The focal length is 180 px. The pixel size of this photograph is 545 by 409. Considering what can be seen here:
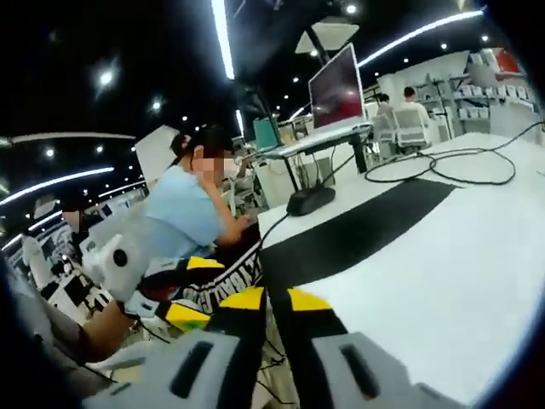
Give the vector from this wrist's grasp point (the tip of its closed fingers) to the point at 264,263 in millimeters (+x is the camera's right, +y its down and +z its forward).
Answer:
(-27, 17, 88)

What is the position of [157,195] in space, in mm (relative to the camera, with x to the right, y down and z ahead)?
(-405, -35, 514)

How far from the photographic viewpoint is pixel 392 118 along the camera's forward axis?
2.254 metres

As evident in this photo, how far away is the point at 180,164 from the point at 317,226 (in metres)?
0.596

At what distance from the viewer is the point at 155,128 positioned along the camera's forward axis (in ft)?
11.924

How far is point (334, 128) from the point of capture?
52.9cm

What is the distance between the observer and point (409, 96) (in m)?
1.685

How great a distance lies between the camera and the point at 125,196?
4.473 meters

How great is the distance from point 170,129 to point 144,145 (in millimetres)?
837

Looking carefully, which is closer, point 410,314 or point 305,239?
point 410,314

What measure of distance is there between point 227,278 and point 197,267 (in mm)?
397

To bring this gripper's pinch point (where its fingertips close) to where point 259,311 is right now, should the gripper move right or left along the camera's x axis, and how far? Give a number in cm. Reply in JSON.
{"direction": "left", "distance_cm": 2.0}

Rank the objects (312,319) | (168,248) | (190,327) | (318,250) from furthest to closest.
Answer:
(168,248) > (318,250) > (190,327) > (312,319)

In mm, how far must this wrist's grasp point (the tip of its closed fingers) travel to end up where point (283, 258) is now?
84

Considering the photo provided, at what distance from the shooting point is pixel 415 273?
0.354 ft

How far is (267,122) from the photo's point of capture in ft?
4.742

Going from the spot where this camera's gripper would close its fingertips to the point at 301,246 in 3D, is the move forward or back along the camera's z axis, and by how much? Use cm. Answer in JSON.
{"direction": "forward", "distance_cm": 9.6}

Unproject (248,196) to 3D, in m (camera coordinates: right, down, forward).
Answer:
(-0.376, -0.126, 2.352)

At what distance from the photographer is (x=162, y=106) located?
2894mm

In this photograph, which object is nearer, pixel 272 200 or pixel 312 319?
pixel 312 319

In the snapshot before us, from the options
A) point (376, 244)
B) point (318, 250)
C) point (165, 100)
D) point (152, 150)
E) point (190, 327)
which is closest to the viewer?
point (190, 327)

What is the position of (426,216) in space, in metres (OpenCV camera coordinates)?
(0.185, 0.014, 0.164)

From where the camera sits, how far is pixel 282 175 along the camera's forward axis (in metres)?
1.820

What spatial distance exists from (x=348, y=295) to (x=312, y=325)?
0.253 feet

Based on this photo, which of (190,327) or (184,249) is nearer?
(190,327)

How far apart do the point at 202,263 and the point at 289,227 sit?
155 millimetres

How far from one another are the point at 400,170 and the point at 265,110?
4.761 ft
